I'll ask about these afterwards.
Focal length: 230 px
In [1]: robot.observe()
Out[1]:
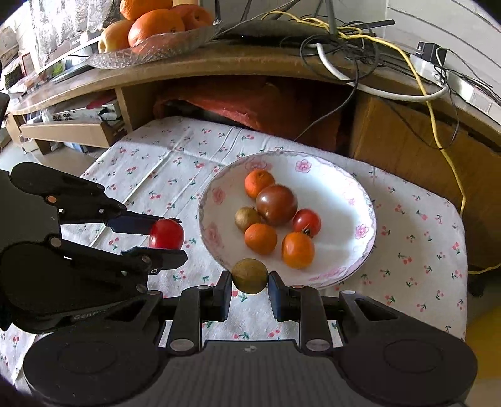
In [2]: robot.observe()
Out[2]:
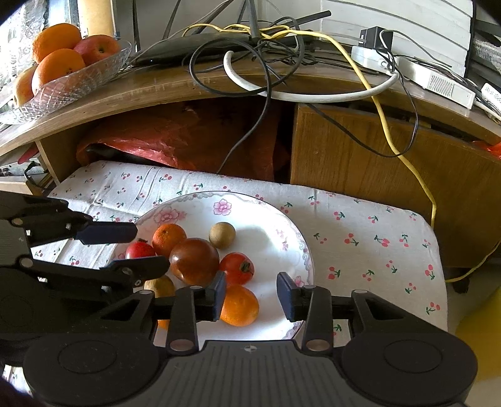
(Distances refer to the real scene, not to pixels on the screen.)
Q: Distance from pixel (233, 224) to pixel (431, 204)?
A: Approximately 252 millimetres.
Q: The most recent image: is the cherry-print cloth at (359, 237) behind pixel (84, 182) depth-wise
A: No
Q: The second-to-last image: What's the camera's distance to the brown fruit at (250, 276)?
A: Roughly 142 millimetres from the viewpoint.
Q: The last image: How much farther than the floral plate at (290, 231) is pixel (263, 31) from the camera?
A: I'd say 74 millimetres.
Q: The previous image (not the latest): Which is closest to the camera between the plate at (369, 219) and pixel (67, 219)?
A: Closer: pixel (67, 219)
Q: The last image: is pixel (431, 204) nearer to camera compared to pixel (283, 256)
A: No
